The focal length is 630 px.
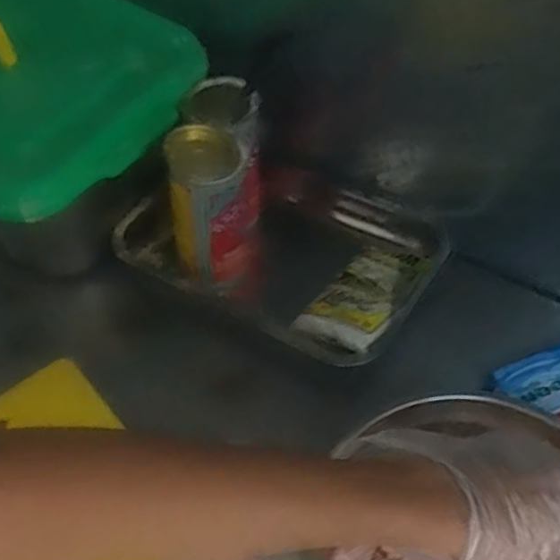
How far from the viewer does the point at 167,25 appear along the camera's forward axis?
670 mm

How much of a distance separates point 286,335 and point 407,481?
26.6 cm

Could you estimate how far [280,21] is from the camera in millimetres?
621

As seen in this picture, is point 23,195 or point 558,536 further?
point 23,195

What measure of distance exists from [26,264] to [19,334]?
74mm

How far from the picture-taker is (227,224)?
0.585 metres

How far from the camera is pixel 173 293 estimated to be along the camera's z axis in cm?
63.3

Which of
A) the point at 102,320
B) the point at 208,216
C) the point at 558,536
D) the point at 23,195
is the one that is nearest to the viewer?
the point at 558,536

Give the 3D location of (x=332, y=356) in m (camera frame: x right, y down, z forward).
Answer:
(0.046, 0.070, 0.573)

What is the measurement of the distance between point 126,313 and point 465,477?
39.1 cm

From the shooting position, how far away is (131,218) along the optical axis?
0.672 meters

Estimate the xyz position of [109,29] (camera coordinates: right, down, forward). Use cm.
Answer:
(-17.4, -24.6, 67.4)

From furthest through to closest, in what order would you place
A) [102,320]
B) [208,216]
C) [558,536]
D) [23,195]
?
[102,320]
[208,216]
[23,195]
[558,536]

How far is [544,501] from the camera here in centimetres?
35.2

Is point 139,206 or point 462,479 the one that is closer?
point 462,479

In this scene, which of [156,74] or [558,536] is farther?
[156,74]

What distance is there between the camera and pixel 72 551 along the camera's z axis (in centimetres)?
25.5

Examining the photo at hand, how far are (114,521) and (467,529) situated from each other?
18.8cm

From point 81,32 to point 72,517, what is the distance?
554mm

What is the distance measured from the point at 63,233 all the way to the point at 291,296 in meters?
0.283

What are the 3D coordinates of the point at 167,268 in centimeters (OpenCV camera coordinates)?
(-11.7, -1.0, 65.3)

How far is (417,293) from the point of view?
0.610 meters

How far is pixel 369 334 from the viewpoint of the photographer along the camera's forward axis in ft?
1.866
